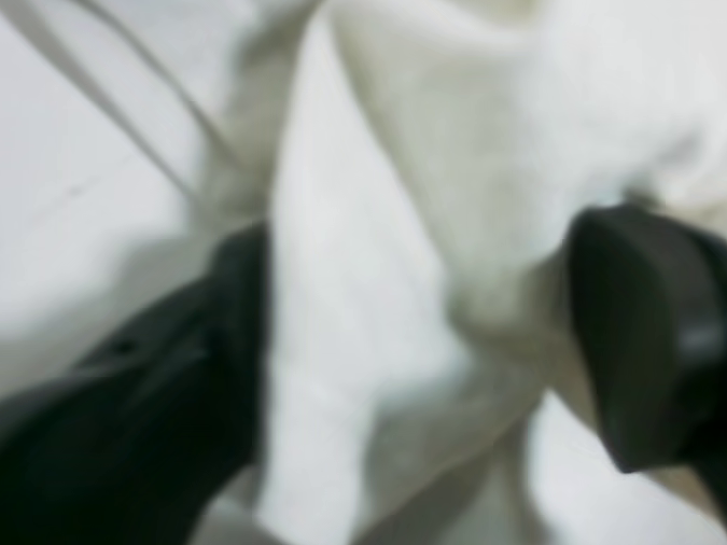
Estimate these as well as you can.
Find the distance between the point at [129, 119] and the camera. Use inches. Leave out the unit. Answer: 4.8
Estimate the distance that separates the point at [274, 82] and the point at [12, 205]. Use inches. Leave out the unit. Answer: 2.0
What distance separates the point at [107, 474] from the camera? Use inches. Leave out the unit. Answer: 2.8
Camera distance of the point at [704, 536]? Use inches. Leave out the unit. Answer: 4.5
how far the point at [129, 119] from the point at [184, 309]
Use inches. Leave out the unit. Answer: 2.1
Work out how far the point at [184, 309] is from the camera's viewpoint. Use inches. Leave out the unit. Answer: 3.4
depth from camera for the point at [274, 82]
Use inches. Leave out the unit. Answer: 4.8
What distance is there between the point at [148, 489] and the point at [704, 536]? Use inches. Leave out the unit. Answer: 4.3
